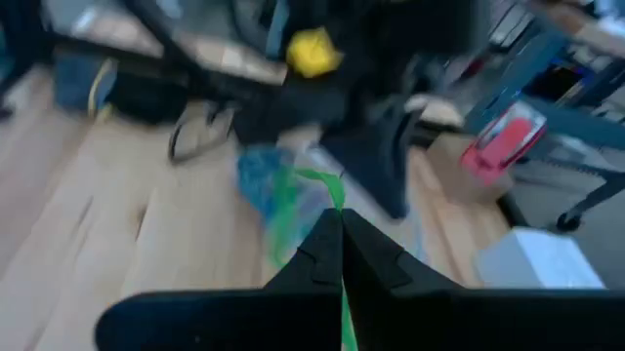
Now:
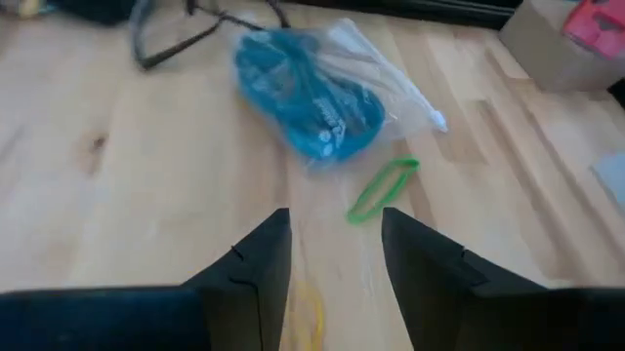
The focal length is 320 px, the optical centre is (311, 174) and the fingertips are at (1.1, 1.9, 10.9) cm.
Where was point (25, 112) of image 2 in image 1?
[96, 186]
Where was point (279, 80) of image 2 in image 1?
[266, 186]
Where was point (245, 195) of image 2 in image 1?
[234, 264]
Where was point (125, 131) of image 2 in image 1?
[159, 207]
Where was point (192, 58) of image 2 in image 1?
[207, 158]
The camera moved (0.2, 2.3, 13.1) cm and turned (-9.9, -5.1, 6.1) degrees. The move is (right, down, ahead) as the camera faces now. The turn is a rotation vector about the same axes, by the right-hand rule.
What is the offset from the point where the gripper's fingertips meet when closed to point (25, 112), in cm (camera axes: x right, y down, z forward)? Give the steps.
Same point in image 1: (96, 186)
Lens distortion: small
Without the rotation = (96, 186) rotated by (9.9, 5.1, -6.1) degrees = (134, 152)
Disparity in x = 134 − 25 = 109 px
Pixels from centre = 134 − 311 = -177 px
Depth = (focal length × move right − pixels from centre × move ahead) / disparity = (320 × 0.2 − (-177) × 13.1) / 109 = (64 − (-2318.7)) / 109 = 2382.7 / 109 = 21.9 cm
Right of the camera ≈ -19.8 cm
Down from the camera ≈ -4.3 cm
Offset = (right, down, depth) − fingertips = (-19.8, -4.3, 21.9) − (1.1, 1.9, 10.9) = (-20.9, -6.2, 11.0) cm
Is that point where the fingertips would close? no
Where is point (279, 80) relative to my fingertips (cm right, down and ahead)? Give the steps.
Same point in image 1: (266, 186)
Lens distortion: small
Without the rotation = (266, 186) rotated by (9.9, 5.1, -6.1) degrees = (293, 134)
Disparity in y = 134 − 80 = 54 px
Pixels from centre = 134 − 174 = -40 px
Depth = (focal length × move down − pixels from centre × move ahead) / disparity = (320 × 2.3 − (-40) × 13.1) / 54 = (736 − (-524)) / 54 = 1260 / 54 = 23.3 cm
Right of the camera = (x − centre x) × depth / focal length = (279 − 311) × 23.3 / 320 = -2.3 cm
Down from the camera = (y − centre y) × depth / focal length = (80 − 174) × 23.3 / 320 = -6.8 cm
Offset = (right, down, depth) − fingertips = (-2.3, -6.8, 23.3) − (1.1, 1.9, 10.9) = (-3.4, -8.7, 12.4) cm
Is that point where the fingertips would close? no
